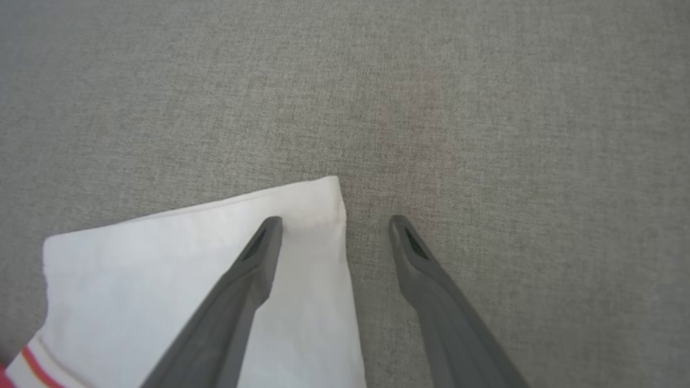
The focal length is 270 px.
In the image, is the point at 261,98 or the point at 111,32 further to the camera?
the point at 111,32

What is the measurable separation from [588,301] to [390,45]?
0.127 meters

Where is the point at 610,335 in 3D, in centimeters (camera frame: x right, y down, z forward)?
(9.3, 5.0, 9.0)

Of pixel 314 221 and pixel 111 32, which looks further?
pixel 111 32

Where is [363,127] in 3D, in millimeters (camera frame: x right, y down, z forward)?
(8, -28, 115)

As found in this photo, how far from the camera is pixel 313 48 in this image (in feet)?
0.412

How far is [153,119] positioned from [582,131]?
0.613 ft

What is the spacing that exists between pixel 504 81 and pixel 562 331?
0.097m

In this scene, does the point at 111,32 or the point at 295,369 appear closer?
the point at 295,369

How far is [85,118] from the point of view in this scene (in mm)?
135

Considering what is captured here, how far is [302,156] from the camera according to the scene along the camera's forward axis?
0.115 metres

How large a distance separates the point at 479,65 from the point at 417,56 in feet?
0.086

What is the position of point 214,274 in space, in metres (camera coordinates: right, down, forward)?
(-0.052, 0.032, 0.108)

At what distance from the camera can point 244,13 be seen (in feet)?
0.447

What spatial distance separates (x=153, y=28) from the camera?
14.2 centimetres

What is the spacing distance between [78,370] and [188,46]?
155mm

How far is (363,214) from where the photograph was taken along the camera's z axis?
107 mm

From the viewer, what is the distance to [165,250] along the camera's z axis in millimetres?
113

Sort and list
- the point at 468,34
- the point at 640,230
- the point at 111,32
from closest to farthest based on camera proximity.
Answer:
the point at 640,230, the point at 468,34, the point at 111,32

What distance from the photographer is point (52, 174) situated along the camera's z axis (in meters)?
0.131

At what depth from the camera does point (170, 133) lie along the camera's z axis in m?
0.126

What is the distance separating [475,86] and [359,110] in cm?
4.9

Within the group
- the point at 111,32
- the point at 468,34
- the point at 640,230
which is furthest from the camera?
the point at 111,32
